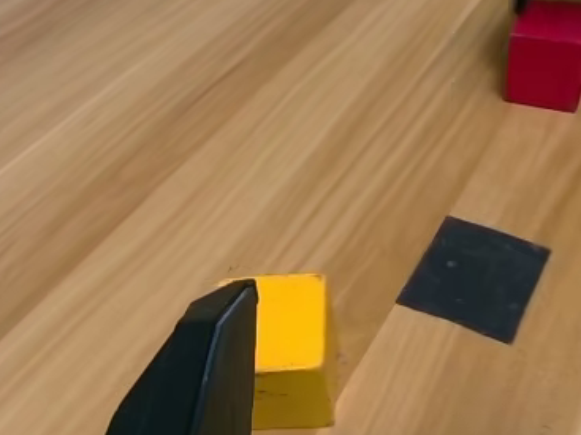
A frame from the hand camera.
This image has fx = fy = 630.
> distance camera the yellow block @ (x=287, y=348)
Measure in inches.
I'd say 8.0 in.
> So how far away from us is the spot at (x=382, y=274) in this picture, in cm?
Roughly 26.9 cm from the viewpoint.
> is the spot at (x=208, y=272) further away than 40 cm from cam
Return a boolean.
false
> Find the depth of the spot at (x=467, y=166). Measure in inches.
That's 12.2 in.
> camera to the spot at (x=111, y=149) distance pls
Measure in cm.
The depth is 35.7 cm.
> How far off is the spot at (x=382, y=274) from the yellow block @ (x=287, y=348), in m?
approx 0.080 m
